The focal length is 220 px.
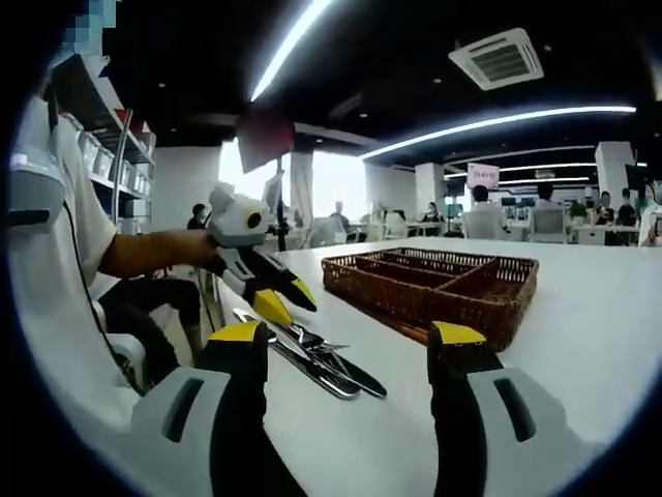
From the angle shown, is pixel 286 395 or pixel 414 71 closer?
pixel 286 395

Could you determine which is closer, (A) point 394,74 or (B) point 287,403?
(B) point 287,403

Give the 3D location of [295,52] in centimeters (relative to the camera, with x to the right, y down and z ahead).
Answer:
(-56.1, -207.0, 190.0)

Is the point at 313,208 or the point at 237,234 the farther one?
the point at 313,208

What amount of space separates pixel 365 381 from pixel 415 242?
98.4 cm

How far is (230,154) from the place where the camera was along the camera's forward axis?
3.914 meters

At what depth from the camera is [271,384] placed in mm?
135

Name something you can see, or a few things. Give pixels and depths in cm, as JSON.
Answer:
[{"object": "wicker tray", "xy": [486, 311], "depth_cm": 15.8}]

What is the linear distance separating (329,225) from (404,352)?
12.299 ft

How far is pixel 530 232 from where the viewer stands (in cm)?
176.2

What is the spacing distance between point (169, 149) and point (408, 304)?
5.084 metres

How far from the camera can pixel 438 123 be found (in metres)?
3.481

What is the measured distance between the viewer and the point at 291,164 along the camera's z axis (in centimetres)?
455.1

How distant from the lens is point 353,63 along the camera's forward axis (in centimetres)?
213.5

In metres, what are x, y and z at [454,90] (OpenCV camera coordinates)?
(1.565, -1.952, 2.339)

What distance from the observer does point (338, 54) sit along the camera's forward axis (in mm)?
1966

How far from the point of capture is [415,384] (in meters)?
0.132

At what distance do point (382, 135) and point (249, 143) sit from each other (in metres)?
3.872
